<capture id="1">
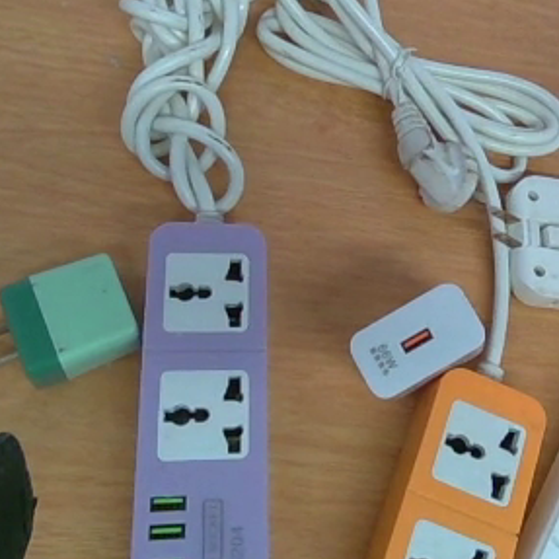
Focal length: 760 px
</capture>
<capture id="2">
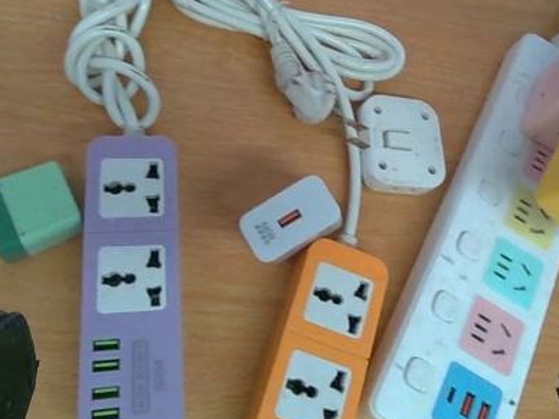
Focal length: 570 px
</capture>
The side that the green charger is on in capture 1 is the left.
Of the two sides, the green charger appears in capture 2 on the left.
